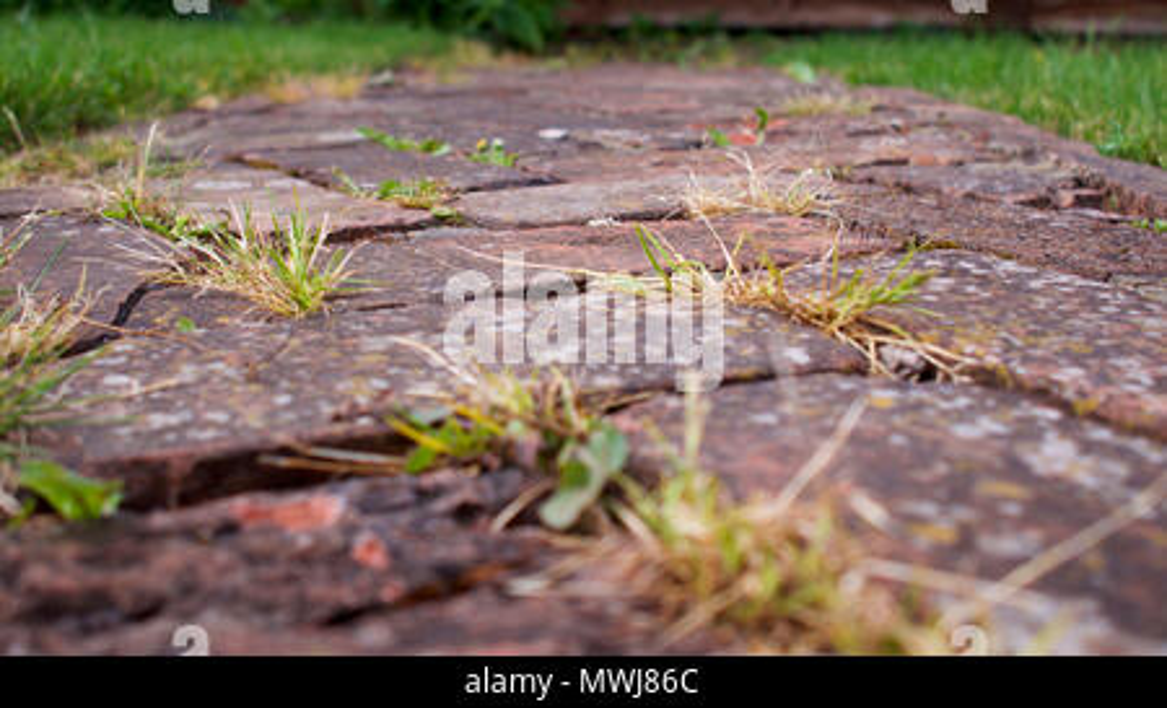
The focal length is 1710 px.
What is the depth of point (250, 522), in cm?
42.1
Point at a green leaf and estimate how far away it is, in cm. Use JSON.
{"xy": [68, 491], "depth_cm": 43.0}
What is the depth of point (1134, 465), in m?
0.440
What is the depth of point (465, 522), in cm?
42.9
